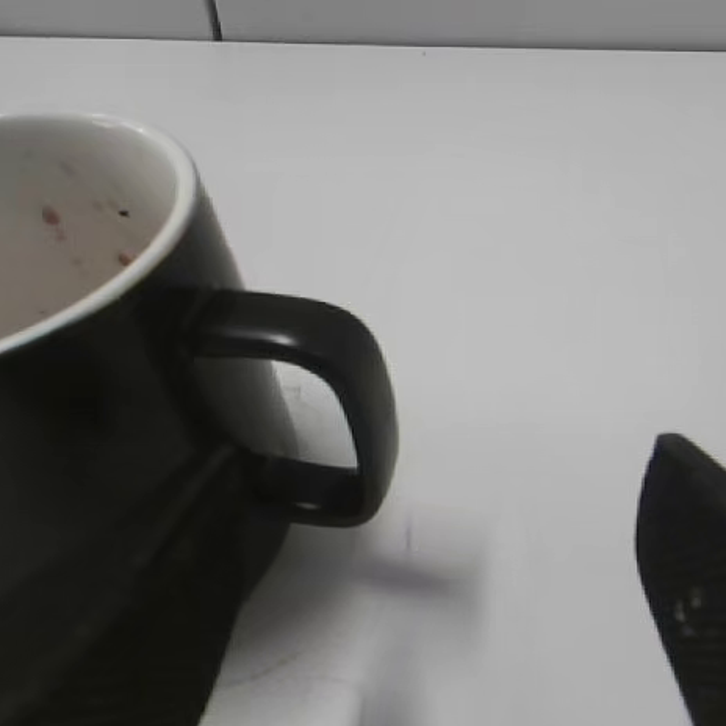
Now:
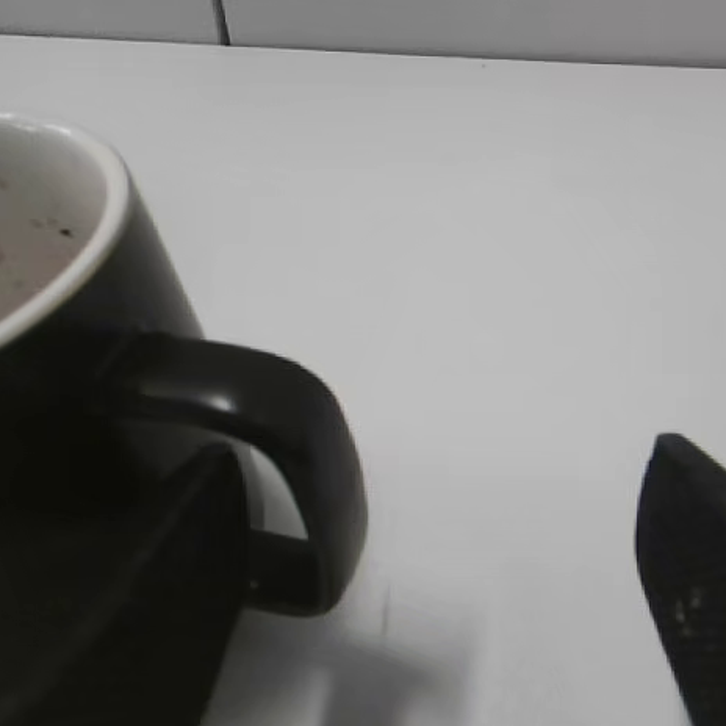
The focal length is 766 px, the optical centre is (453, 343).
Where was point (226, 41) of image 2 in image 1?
[218, 36]
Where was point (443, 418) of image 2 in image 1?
[447, 374]
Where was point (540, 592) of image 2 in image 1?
[539, 512]
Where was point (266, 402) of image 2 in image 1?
[323, 340]
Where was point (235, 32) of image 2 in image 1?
[226, 27]
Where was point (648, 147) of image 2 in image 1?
[618, 131]
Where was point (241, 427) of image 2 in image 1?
[303, 359]
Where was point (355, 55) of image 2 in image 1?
[342, 50]
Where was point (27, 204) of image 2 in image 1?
[90, 189]
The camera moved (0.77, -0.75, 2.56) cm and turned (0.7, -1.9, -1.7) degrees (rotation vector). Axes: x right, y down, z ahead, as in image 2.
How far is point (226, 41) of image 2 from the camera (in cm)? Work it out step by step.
Same point in image 1: (218, 36)
Lens distortion: small
Corrected for the turn = (218, 36) rotated by (-0.7, 1.9, 1.7) degrees = (255, 43)
Shift in x = 255 - 226 = 29 px
Pixels from centre = 255 - 453 = -198 px
Depth = (focal length * move right - pixels from centre * move ahead) / shift = (766 * 0.77 - (-198) * 2.56) / 29 = (589.82 - (-506.88)) / 29 = 1096.7 / 29 = 37.8 cm
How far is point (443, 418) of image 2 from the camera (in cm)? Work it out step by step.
Same point in image 1: (447, 374)
Lens distortion: small
Corrected for the turn = (447, 374) rotated by (-0.7, 1.9, 1.7) degrees = (471, 384)
Shift in y = 384 - 418 = -34 px
Pixels from centre = 384 - 343 = 41 px
Depth = (focal length * move down - pixels from centre * move ahead) / shift = (766 * (-0.75) - 41 * 2.56) / (-34) = (-574.5 - 104.96) / (-34) = -679.46 / (-34) = 20.0 cm
